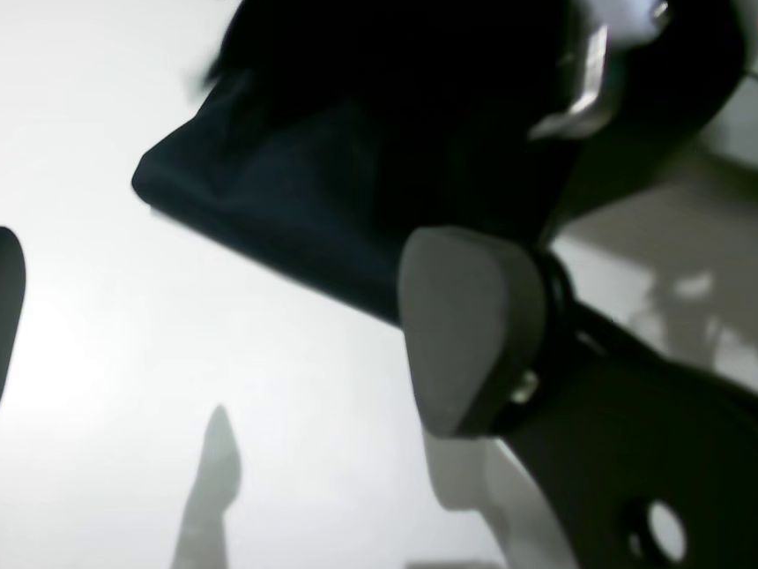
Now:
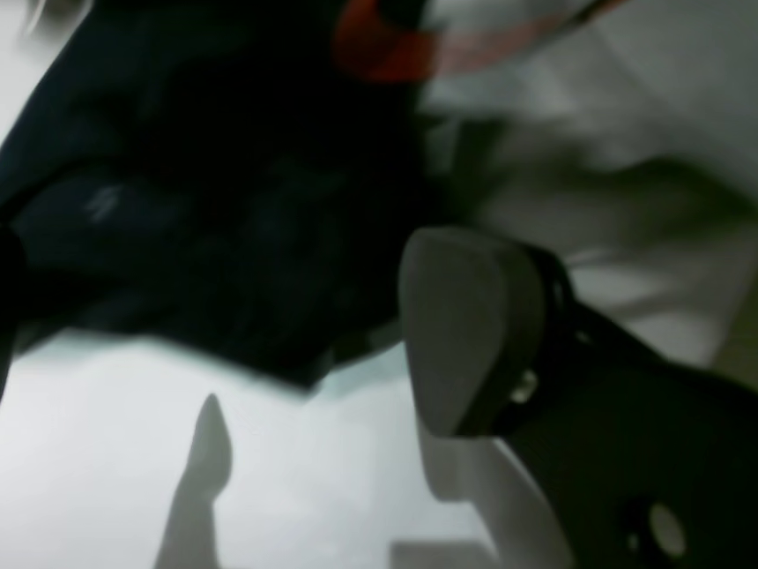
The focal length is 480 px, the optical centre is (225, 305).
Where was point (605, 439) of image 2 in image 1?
on the gripper
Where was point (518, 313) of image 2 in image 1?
on the gripper
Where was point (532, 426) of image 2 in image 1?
on the gripper
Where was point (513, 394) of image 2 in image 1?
on the gripper
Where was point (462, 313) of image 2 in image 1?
on the gripper
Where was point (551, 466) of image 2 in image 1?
on the gripper
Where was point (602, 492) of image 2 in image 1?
on the gripper
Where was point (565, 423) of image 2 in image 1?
on the gripper
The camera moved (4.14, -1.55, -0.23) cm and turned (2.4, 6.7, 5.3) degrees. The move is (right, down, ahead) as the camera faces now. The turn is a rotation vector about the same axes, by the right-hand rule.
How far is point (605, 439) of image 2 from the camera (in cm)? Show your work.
In image 1: it moves with the camera, so can't triangulate
Depth by eye ≈ 5.9 cm
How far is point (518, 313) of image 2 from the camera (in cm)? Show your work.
In image 1: it moves with the camera, so can't triangulate
Depth by eye ≈ 6.1 cm
